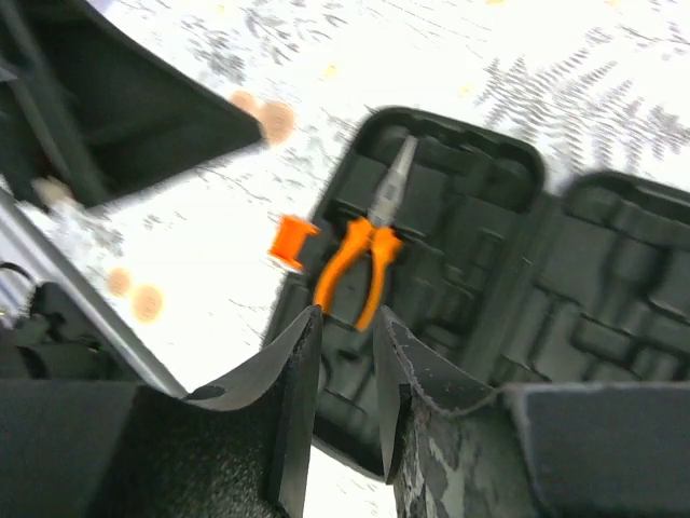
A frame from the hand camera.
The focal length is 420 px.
- the case at [523, 283] side relative to gripper (left/right): right
- left/right shift for the pliers at [370, 232] (cm; positive means right): +1.6
- the shiny shaft at [389, 194] side-to-side offset (cm; use signs: + is right): +3.0
- axial distance tip to the shiny shaft at [389, 194] (cm): 16.0
- depth at the pliers at [370, 232] (cm): 31.4
